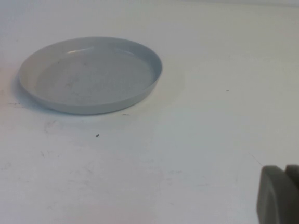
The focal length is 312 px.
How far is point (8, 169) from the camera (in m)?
0.275
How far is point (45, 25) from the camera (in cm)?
50.6
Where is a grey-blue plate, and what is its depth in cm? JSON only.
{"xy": [151, 78], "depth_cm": 38.6}
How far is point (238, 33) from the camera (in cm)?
50.7
